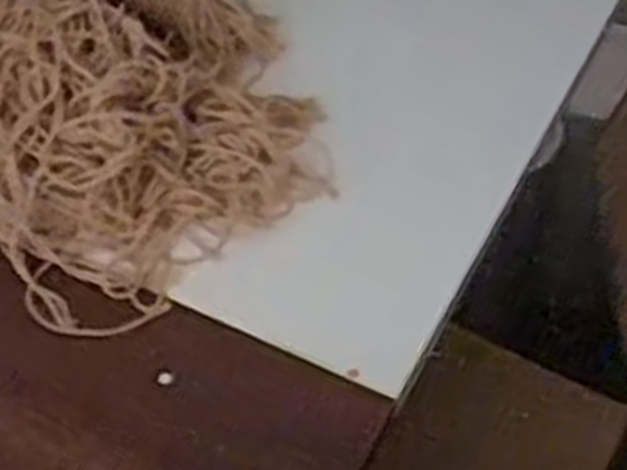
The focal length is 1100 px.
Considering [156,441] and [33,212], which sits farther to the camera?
[33,212]

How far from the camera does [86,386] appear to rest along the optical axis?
0.457 meters

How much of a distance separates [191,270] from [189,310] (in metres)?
0.025

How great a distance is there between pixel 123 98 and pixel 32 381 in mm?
132

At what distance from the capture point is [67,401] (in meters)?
0.452

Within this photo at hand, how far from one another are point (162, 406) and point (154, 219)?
96mm

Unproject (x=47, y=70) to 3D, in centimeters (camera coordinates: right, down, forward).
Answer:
(-12.2, -7.6, 50.1)

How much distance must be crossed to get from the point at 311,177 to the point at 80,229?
0.376 ft

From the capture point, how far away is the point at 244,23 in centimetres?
59.3

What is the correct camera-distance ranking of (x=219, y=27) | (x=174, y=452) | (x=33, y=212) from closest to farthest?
1. (x=174, y=452)
2. (x=33, y=212)
3. (x=219, y=27)

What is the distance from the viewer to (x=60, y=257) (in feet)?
1.635

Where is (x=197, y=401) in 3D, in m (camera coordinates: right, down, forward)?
(-0.048, 0.068, 0.455)

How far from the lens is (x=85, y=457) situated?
433 millimetres

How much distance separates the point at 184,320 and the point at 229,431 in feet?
0.199

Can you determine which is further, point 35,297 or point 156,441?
point 35,297

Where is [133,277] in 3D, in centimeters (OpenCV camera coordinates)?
(-8.2, 1.9, 49.6)

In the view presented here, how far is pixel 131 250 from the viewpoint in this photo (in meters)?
0.502

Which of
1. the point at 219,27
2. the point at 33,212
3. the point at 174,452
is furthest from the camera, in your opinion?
the point at 219,27

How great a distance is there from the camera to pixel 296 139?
535mm

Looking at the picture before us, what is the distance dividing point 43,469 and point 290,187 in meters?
0.181

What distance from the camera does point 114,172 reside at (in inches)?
19.49

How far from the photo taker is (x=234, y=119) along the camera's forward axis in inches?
20.77

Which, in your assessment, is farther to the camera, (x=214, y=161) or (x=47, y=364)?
(x=214, y=161)
